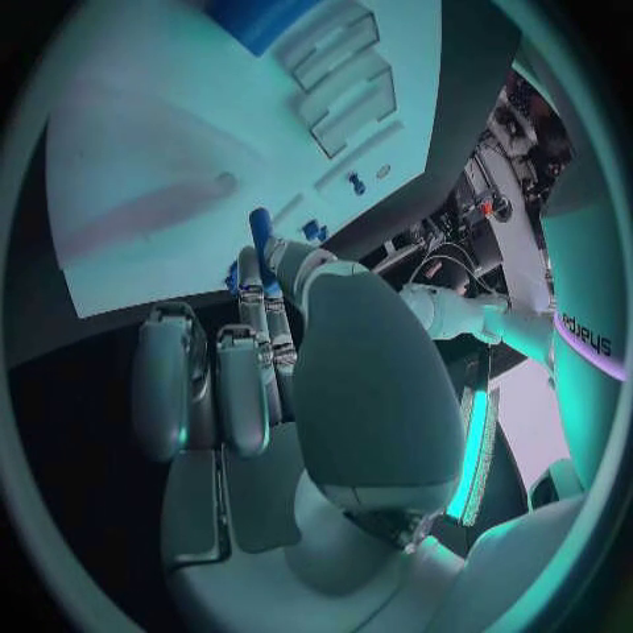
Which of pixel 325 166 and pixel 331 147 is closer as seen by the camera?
pixel 331 147

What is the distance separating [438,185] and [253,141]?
1.465 ft

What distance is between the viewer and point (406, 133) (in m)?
0.143

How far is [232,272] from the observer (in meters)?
0.254

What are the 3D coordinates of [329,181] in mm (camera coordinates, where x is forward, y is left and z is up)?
(178, -19, 122)

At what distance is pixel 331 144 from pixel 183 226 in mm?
139

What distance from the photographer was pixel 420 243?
142.0 cm

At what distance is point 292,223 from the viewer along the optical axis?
0.226 m

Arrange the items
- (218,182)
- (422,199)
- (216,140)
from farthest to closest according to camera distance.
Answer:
(422,199), (218,182), (216,140)

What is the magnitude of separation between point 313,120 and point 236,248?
0.162 metres

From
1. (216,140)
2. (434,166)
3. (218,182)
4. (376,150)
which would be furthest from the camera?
(434,166)

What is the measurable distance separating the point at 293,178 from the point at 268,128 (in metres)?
0.061

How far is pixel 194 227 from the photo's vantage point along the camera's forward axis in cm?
13.9

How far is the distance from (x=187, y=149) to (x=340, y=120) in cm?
10.4

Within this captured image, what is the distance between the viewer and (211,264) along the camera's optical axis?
0.212 meters

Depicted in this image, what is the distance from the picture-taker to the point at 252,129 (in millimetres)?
92

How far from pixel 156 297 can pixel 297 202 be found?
21.6 centimetres

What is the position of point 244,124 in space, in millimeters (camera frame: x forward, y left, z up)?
(85, 44, 101)

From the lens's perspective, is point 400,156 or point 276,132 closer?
point 276,132

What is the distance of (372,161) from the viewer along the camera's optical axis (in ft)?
0.554

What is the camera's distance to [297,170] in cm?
14.8

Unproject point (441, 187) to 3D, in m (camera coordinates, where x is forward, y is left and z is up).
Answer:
(0.347, -0.340, 0.272)

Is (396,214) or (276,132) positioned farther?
(396,214)
